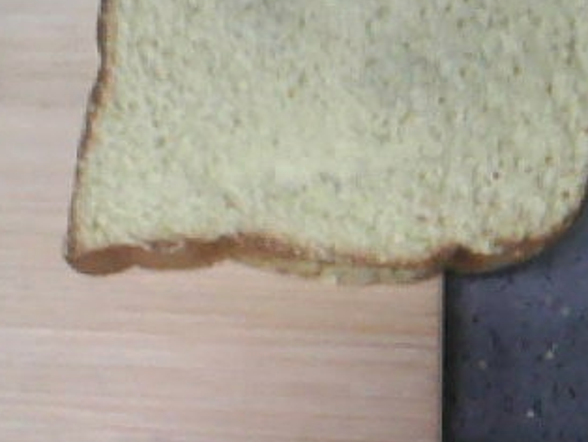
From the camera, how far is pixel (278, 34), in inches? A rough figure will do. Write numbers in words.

ten inches

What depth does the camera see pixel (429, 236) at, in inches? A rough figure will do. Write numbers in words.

nine inches

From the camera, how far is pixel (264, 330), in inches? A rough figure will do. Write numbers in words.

ten inches

